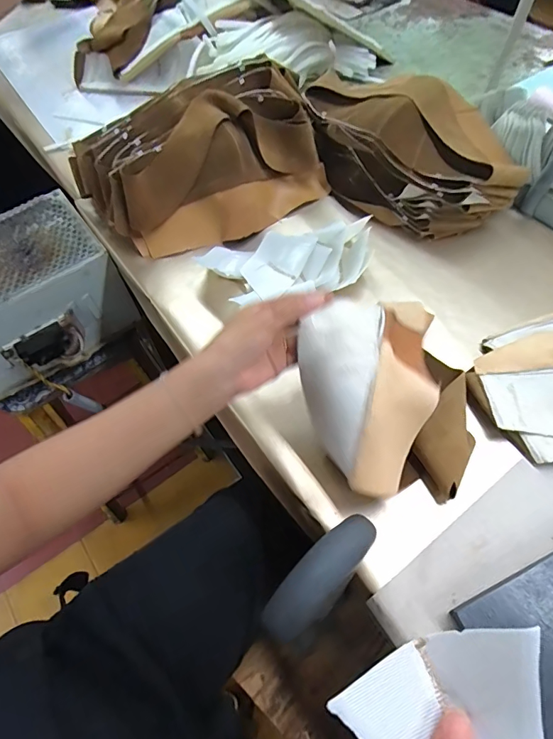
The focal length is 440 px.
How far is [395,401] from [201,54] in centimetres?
76.0

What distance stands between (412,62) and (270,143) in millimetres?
500

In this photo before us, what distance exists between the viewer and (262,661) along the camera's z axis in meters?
0.558

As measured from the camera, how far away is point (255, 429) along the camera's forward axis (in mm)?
495

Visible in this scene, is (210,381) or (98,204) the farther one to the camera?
(98,204)

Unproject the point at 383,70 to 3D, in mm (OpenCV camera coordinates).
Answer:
(214, -596, 879)

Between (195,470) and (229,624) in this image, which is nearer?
(229,624)

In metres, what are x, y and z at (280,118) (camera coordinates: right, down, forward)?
(0.006, -0.371, 0.652)

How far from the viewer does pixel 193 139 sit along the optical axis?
0.595m

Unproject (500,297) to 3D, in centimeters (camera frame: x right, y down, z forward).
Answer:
(29.5, -9.5, 58.3)

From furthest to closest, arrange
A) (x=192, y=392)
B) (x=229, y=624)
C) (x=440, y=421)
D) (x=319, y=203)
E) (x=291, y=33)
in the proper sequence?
(x=291, y=33) → (x=319, y=203) → (x=229, y=624) → (x=440, y=421) → (x=192, y=392)

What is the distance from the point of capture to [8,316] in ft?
2.056

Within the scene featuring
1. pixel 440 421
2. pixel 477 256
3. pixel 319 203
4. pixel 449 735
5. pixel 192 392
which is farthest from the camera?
pixel 319 203

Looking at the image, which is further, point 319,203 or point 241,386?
point 319,203

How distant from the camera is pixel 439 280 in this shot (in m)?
0.594

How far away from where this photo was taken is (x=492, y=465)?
1.515 feet

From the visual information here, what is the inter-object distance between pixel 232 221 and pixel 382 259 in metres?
0.216

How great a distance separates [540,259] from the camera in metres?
0.605

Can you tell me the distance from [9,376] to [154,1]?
760 millimetres

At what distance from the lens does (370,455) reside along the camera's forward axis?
41.1 cm

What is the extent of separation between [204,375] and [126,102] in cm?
76.9

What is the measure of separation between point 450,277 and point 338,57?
0.536 m

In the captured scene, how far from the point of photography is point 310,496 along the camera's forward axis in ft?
1.501
